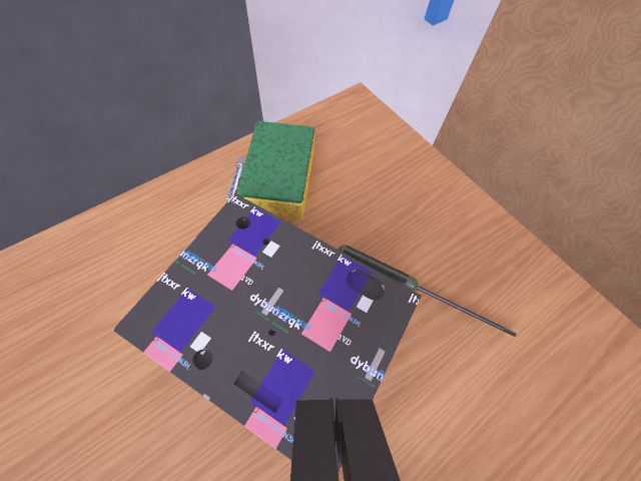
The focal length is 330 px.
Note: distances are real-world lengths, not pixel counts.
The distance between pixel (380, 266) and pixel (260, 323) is 11.8 centimeters.
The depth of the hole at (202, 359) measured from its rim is 0.6 centimeters.
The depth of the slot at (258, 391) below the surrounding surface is 0.3 centimeters.
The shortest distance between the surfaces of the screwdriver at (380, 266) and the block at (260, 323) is 2.1 centimeters.
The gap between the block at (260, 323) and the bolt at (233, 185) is 3.5 centimeters.
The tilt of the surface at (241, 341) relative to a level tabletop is 0°.
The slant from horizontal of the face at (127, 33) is 90°.
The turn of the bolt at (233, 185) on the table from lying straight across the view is 81°.
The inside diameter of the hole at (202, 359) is 1.1 centimeters.
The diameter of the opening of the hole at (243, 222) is 1.0 centimeters.
